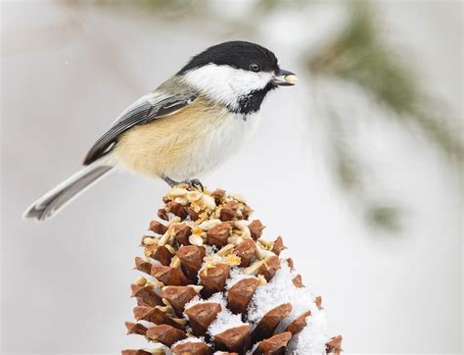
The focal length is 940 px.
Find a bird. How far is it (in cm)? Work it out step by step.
Position in the image: (181, 123)
Opposite edges: (24, 217), (277, 62)
Size in the image = sqrt((277 - 24)^2 + (217 - 62)^2) = 297 px
Physical size ≈ 12.6 cm
Depth = focal length * physical size / size in the image = 940 * 12.6 / 297 = 39.9 cm
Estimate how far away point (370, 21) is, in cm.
34.8
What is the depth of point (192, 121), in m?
0.393
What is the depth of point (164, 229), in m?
0.291
